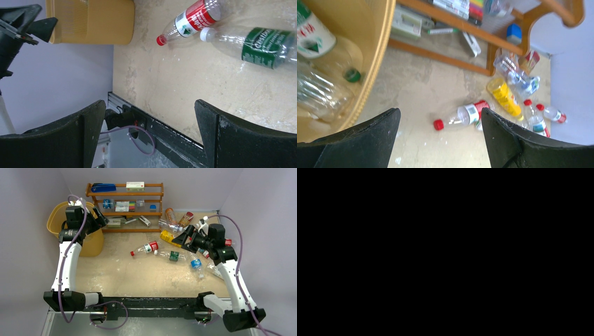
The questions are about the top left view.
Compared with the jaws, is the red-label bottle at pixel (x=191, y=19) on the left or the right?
right
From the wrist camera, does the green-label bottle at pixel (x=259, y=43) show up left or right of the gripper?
right
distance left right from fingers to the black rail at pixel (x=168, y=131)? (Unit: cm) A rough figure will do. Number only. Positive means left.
-6
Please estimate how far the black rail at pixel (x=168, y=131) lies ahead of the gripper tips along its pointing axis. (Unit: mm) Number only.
127
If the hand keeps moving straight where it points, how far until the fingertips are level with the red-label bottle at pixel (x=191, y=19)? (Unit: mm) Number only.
263
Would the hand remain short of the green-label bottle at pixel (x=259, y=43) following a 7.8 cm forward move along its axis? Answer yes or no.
yes
